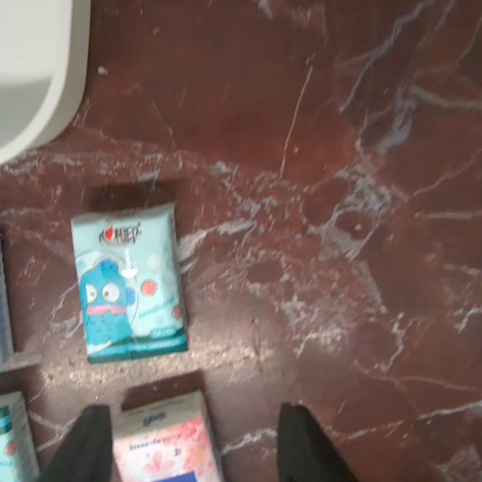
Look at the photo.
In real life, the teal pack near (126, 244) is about 74mm long.
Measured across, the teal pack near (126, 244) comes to 53mm.
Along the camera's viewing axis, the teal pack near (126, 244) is 215mm out.
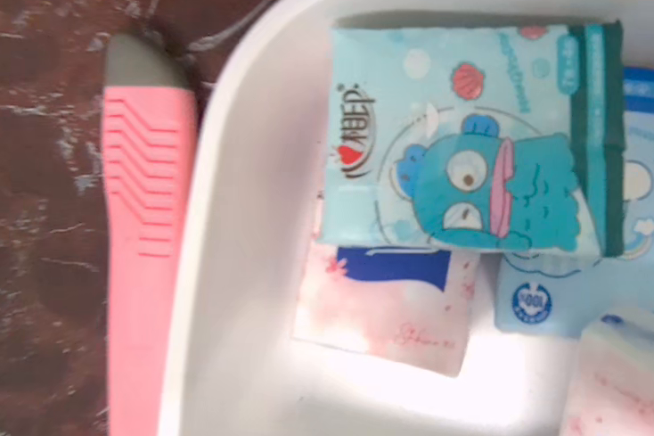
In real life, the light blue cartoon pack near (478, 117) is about 71mm long.
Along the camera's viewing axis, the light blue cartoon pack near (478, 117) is 145mm out.
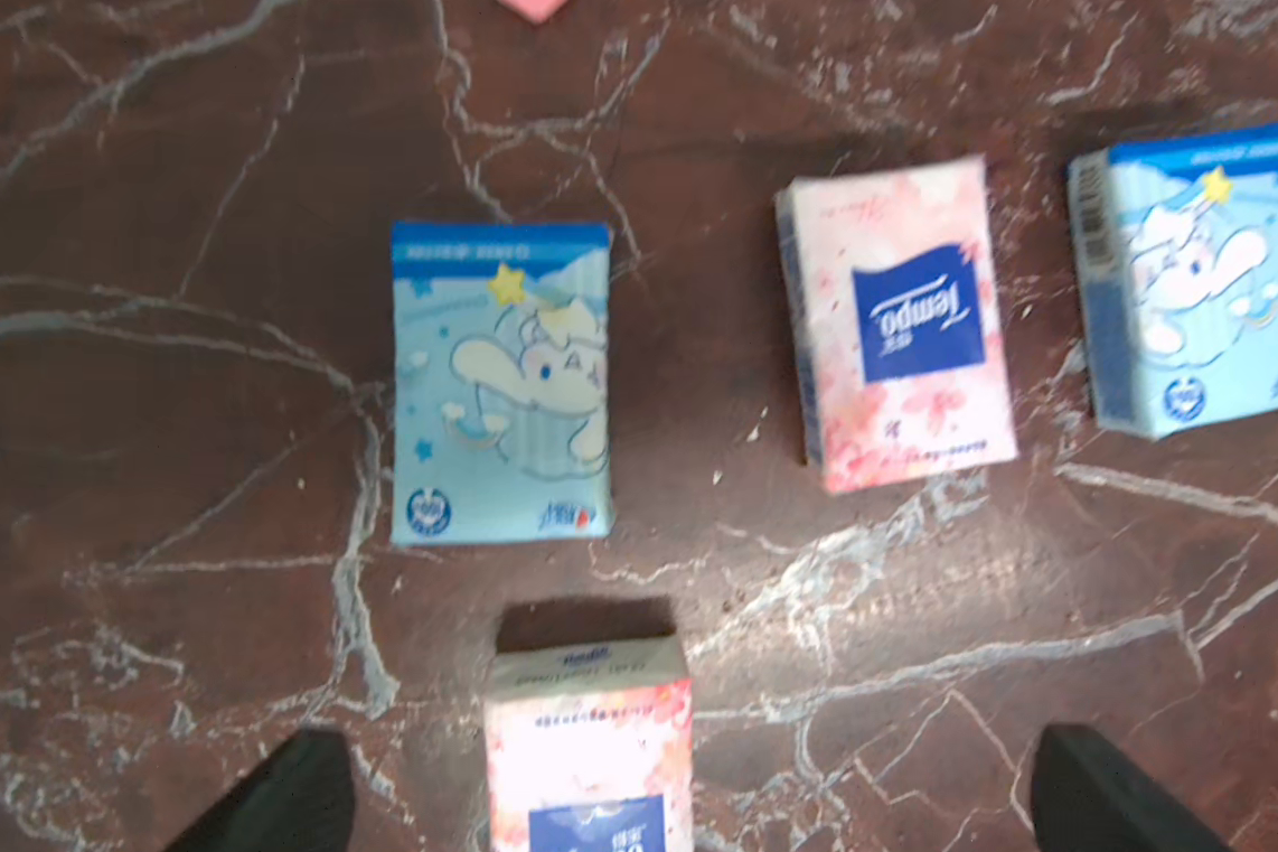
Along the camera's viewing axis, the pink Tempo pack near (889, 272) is 188mm out.
